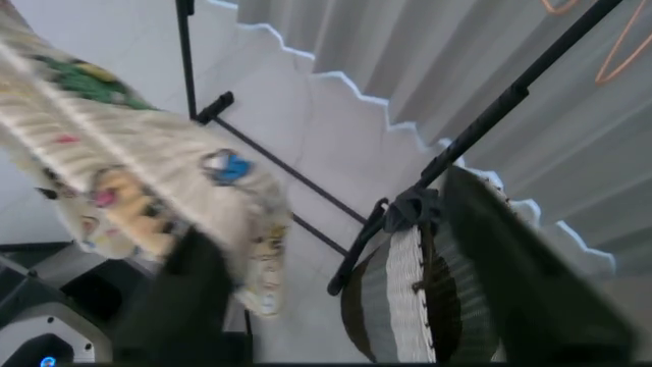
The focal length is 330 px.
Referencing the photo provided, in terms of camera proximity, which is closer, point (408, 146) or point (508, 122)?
point (508, 122)

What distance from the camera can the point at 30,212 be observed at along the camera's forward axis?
0.89 meters

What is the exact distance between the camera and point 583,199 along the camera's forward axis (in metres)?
1.25

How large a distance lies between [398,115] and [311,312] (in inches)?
34.40

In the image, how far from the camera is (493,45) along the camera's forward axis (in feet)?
3.43

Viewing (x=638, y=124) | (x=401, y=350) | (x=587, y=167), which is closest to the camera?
(x=401, y=350)

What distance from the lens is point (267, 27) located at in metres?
1.52

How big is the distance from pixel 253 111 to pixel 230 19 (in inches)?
21.03

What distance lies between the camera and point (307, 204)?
1152 millimetres

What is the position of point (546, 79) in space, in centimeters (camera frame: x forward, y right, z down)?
(103.8, 72.1, -34.0)

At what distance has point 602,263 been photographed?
54.66 inches

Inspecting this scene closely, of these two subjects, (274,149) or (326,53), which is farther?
(326,53)

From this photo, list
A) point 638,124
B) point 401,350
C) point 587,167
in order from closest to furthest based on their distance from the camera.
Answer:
point 401,350
point 638,124
point 587,167

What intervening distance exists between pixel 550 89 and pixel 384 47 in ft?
1.92

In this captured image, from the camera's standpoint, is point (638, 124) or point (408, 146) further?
point (408, 146)

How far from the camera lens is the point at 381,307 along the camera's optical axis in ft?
2.45

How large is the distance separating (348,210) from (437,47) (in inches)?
25.61

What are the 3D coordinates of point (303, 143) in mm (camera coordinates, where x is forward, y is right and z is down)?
(1277, -76, -161)

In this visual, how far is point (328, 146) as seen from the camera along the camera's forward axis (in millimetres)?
1306

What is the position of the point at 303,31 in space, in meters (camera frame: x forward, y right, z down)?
(1.421, -0.085, -0.669)

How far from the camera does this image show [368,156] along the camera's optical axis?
1338 millimetres

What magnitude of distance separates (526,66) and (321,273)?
3.069ft

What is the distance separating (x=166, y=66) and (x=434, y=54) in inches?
39.83
